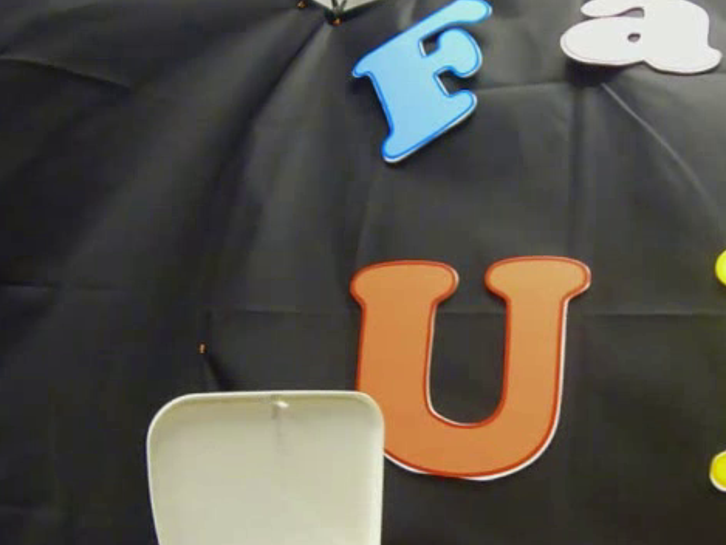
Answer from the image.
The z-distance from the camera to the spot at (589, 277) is 0.51m.
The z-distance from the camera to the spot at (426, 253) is 0.65m.
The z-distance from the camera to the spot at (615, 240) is 0.51m.
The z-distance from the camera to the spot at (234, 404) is 0.32m.
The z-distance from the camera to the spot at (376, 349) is 0.63m.
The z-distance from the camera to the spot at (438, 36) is 0.82m.
